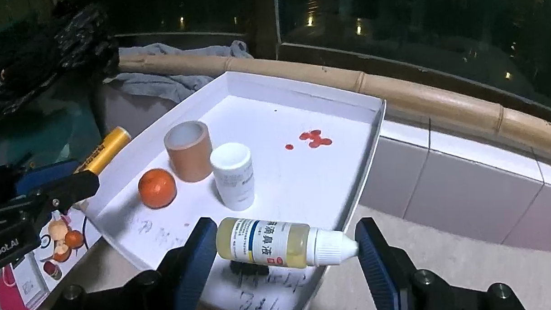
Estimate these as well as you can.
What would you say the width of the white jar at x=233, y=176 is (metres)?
Around 0.04 m.

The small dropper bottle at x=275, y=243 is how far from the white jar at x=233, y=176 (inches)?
Around 5 in.

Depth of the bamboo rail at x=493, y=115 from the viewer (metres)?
Around 0.30 m.

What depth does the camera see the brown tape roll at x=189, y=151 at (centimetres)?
Around 27 cm.

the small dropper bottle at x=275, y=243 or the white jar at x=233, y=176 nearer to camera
The small dropper bottle.

